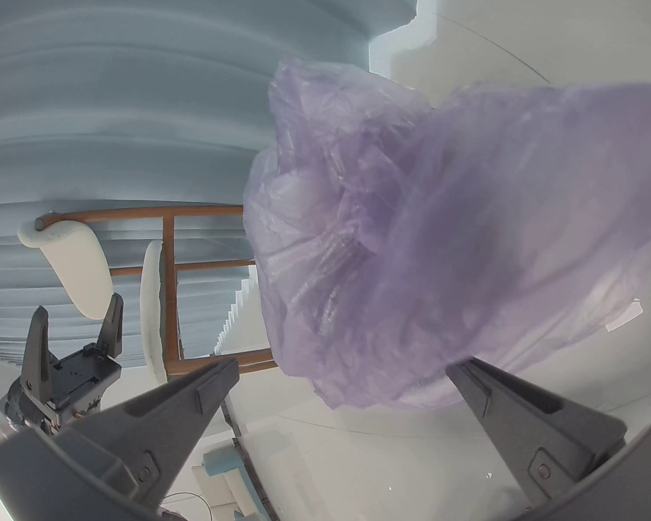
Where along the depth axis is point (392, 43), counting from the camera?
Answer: 355 mm
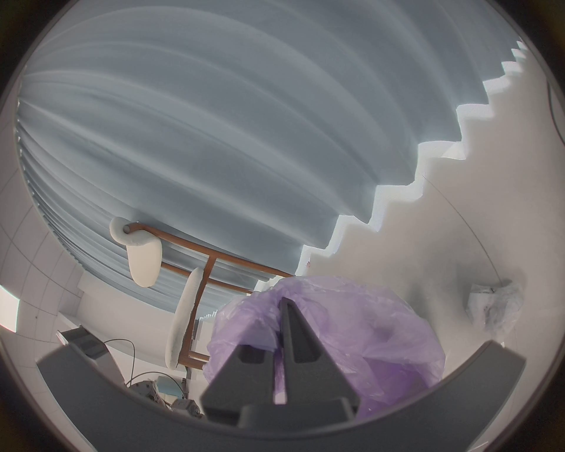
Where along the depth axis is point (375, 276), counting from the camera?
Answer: 381 mm
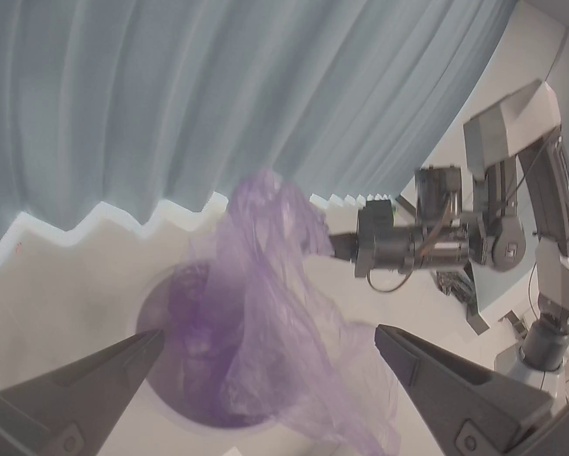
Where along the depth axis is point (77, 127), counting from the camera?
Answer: 292 mm
